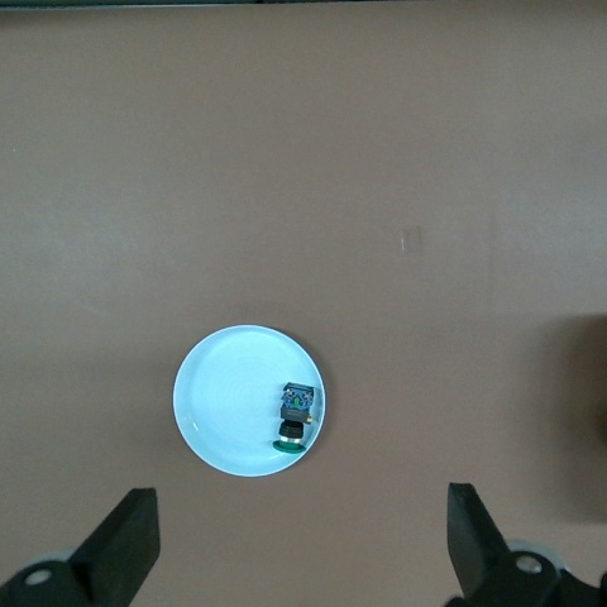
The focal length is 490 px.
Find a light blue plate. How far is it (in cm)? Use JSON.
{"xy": [233, 378], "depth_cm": 60.1}
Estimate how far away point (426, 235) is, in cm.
58.4
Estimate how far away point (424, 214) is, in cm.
58.3
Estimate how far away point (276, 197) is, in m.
0.591
